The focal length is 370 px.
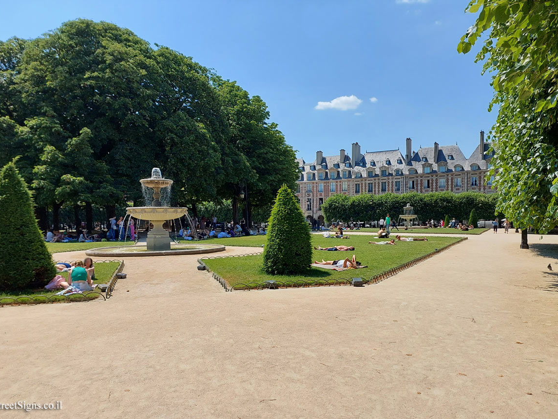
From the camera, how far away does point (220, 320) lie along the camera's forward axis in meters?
5.54

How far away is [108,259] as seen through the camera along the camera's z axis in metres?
13.3

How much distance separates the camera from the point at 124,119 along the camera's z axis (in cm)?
2458

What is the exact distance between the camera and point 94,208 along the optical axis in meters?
53.4

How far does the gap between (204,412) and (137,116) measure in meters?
25.2

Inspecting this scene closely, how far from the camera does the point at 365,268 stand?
423 inches

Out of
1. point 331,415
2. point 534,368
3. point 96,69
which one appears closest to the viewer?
point 331,415

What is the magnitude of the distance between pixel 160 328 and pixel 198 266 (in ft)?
19.7

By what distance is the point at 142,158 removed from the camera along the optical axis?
2560 centimetres

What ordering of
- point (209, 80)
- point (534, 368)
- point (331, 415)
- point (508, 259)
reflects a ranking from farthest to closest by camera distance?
point (209, 80)
point (508, 259)
point (534, 368)
point (331, 415)

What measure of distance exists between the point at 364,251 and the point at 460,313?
386 inches

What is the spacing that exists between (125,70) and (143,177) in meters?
6.91

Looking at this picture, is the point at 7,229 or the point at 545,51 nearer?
the point at 545,51

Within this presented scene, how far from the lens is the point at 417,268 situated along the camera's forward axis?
11444 mm

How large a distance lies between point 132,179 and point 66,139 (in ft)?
15.7

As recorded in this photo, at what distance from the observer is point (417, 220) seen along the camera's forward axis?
54509mm

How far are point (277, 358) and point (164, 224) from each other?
33.7 metres

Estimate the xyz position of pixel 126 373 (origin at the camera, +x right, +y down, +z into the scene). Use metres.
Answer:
(-1.50, 1.62, 3.65)

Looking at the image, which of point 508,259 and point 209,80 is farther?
point 209,80

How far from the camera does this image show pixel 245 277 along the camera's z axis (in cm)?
902

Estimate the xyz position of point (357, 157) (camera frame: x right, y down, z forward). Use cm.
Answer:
(1602, -1050, 7592)

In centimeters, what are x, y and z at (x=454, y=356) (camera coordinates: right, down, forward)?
(195, 162, 415)

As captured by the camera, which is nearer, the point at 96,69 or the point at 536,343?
the point at 536,343
